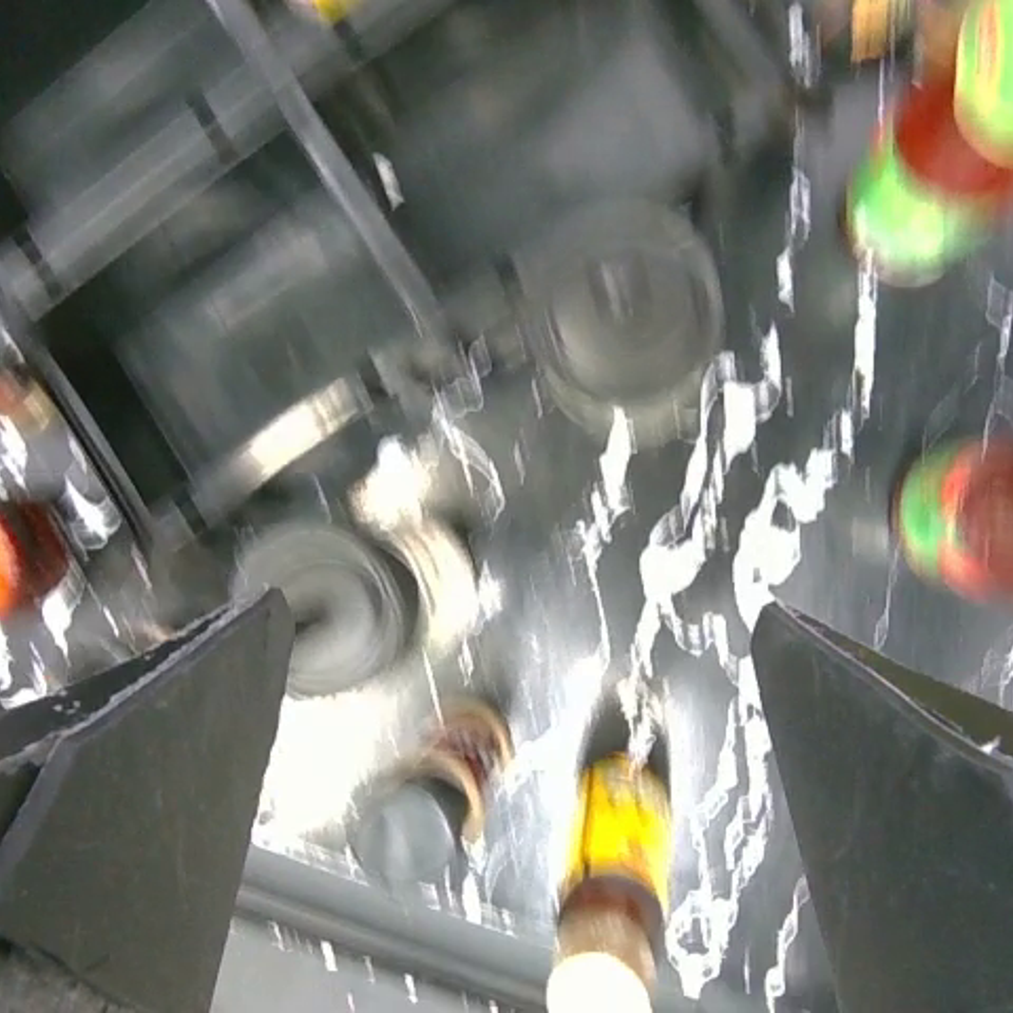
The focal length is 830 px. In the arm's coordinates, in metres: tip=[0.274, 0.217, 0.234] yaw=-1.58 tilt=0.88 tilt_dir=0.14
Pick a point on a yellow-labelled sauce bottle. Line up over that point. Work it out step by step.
Yellow-labelled sauce bottle: pixel (615, 887)
Spot straight below the gripper: (611, 557)
Error right in the picture ≈ 0.008 m
Error up in the picture ≈ -0.099 m
Picture right, in the arm's axes = (cos(yaw), sin(yaw)) = (cos(-1.58), sin(-1.58)) = (-0.009, -1.000)
Picture up, in the arm's axes = (-sin(yaw), cos(yaw)) = (1.000, -0.009)
Move = error right × picture right + error up × picture up = 0.008 × (-0.009, -1.000) + (-0.099) × (1.000, -0.009) = (-0.099, -0.007) m
New position = tip + move = (0.274, 0.217) + (-0.099, -0.007) = (0.175, 0.210) m
Length of the move = √((-0.099)² + (-0.007)²) = 0.099 m
Lined up before the move (within 0.02 m)? 0.099 ≥ 0.02, so no
